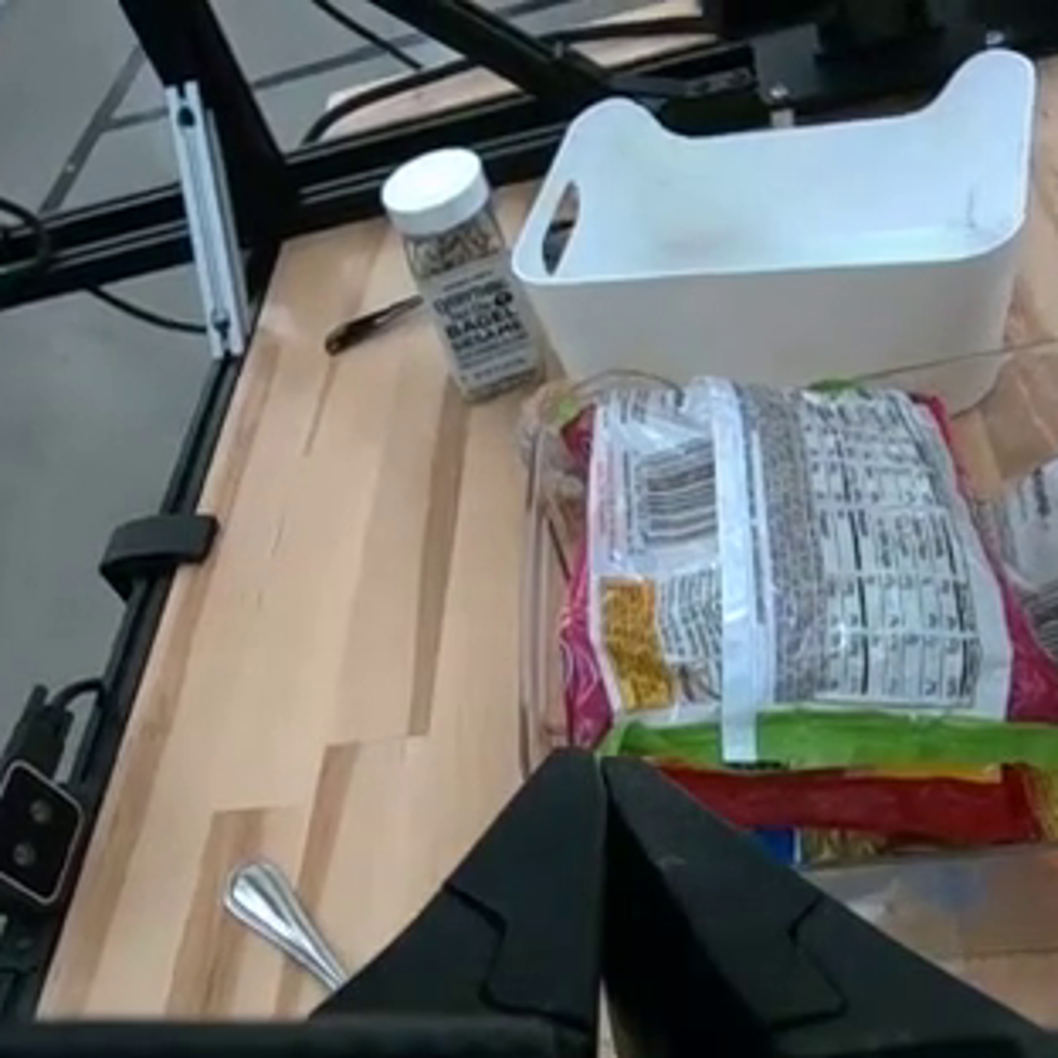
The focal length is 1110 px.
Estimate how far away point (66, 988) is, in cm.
40.4
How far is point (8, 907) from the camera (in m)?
0.407
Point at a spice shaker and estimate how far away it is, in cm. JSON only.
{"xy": [435, 194], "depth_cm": 43.6}
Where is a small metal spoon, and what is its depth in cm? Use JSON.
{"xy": [262, 900], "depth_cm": 39.7}
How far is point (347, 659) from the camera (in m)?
0.461
